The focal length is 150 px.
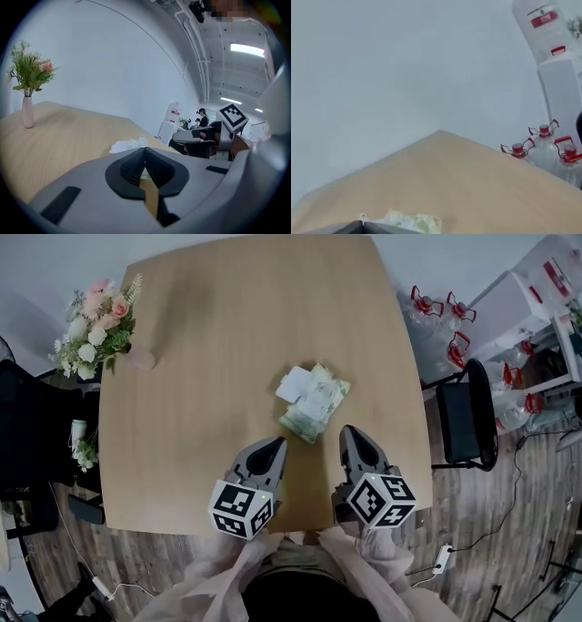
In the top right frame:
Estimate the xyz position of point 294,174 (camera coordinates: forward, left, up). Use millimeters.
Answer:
(609, 892, -347)

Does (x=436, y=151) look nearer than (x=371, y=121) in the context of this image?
Yes

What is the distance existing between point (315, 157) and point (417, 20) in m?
1.021

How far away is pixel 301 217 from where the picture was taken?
0.344m

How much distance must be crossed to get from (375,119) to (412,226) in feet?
2.236

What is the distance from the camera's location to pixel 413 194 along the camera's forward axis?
0.361 metres

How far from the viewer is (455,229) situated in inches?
8.89

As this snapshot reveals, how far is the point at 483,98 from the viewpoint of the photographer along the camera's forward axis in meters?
0.956

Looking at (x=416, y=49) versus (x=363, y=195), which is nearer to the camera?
(x=363, y=195)

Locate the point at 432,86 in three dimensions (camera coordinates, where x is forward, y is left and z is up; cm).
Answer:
(86.3, 2.0, 16.7)

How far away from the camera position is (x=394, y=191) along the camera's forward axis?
0.406m

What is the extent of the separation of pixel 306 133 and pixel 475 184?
2.937 feet

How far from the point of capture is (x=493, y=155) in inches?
16.97

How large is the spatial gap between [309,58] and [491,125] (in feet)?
3.778

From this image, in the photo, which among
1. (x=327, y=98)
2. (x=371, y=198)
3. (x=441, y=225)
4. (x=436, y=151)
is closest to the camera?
(x=441, y=225)

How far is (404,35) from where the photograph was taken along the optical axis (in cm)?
81.5

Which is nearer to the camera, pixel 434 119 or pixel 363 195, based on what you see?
pixel 363 195

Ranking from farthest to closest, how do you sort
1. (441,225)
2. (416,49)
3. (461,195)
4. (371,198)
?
(416,49) → (371,198) → (461,195) → (441,225)

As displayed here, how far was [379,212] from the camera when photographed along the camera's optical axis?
315 mm

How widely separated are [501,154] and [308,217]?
28.28 inches

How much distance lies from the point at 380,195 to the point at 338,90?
63.2 centimetres

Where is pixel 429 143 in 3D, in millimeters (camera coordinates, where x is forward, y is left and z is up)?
(723, 27, -124)

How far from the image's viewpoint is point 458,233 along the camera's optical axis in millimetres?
217
